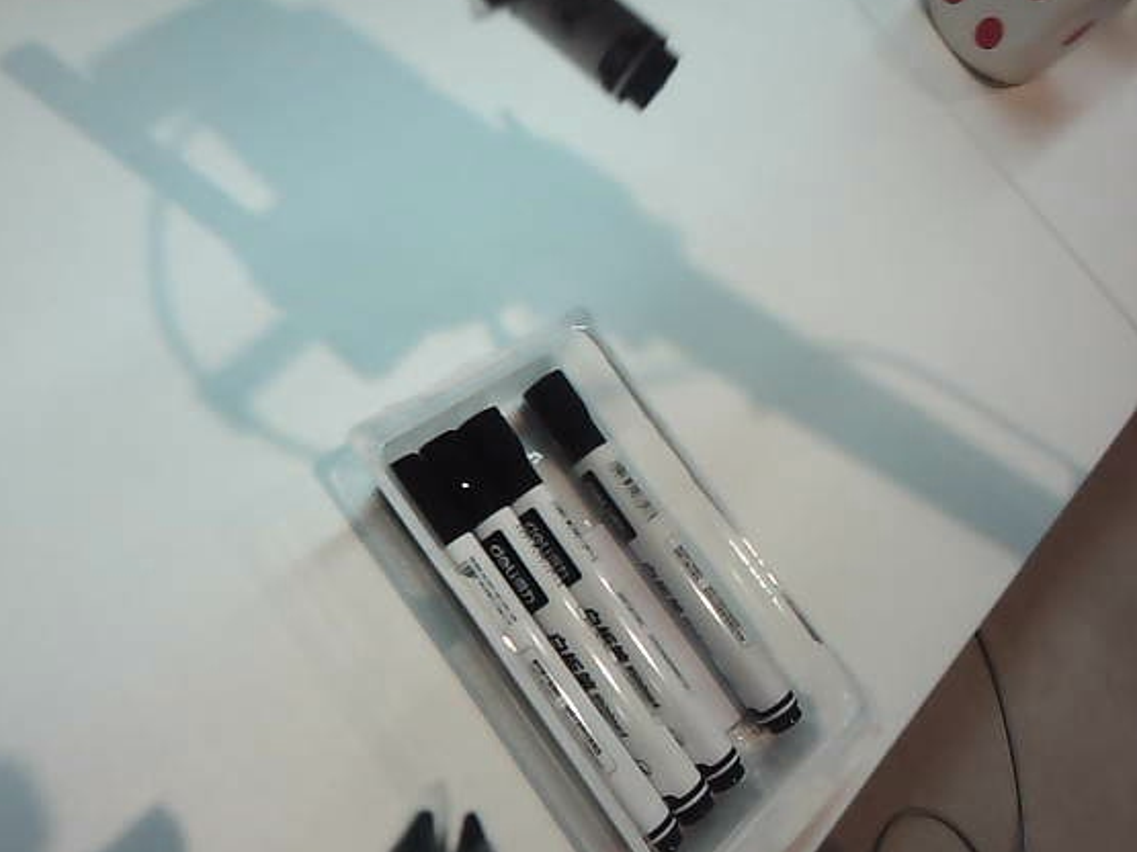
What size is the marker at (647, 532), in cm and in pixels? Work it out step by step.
Real span ≈ 14.2 cm
Endpoints: (535, 383), (792, 725)
Span in the image = √((792 - 535)² + (725 - 383)²) = 428 px
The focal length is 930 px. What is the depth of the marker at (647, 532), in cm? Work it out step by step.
Distance = focal length · real span / span in the image = 930 · 14.2 / 428 = 30.9 cm
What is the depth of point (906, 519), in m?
0.382
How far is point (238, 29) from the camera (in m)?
0.342
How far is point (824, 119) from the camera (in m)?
0.464
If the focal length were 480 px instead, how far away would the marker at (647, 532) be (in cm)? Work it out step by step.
Distance = focal length · real span / span in the image = 480 · 14.2 / 428 = 15.9 cm
